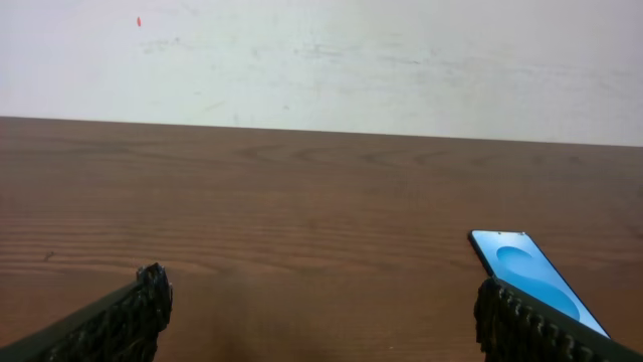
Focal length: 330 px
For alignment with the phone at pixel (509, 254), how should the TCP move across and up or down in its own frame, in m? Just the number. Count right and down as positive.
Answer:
(0.208, 0.161)
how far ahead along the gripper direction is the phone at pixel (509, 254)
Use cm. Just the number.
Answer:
21.9
